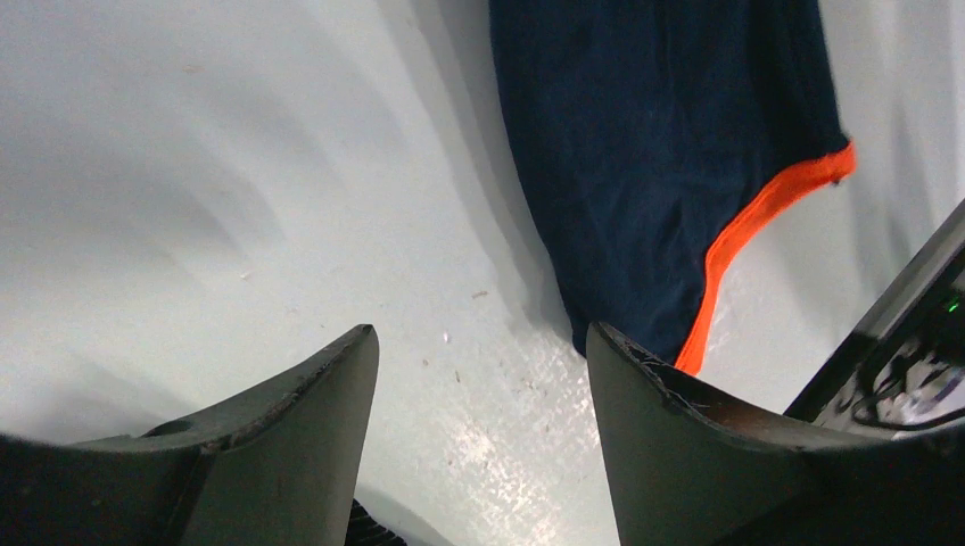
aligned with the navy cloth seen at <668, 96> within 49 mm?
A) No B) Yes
A
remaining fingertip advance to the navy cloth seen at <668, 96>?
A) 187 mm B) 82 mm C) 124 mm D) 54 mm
C
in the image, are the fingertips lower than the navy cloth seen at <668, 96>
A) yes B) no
A
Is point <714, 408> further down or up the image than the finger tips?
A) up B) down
B
